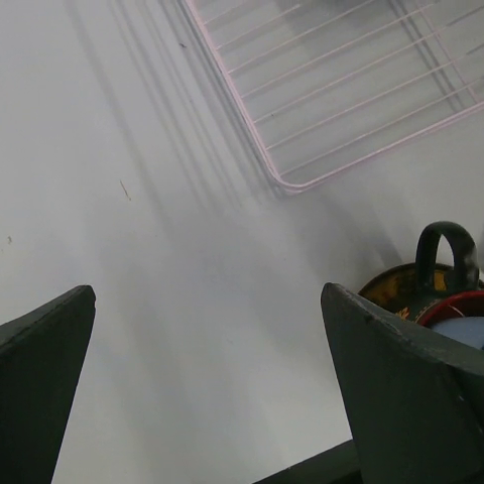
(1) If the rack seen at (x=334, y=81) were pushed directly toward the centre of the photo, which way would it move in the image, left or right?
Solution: left
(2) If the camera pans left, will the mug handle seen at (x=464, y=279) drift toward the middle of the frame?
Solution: no
